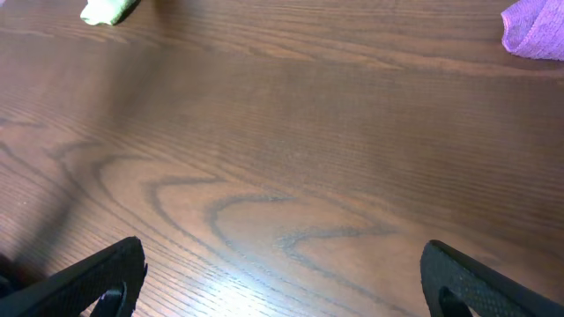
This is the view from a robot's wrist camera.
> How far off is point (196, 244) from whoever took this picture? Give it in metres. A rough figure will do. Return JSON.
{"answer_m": 0.32}
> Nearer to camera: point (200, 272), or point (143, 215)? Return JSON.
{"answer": "point (200, 272)"}
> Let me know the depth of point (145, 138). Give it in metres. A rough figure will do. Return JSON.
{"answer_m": 0.40}
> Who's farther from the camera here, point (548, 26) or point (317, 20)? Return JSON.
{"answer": "point (317, 20)"}
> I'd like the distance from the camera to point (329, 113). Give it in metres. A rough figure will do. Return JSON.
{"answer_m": 0.33}
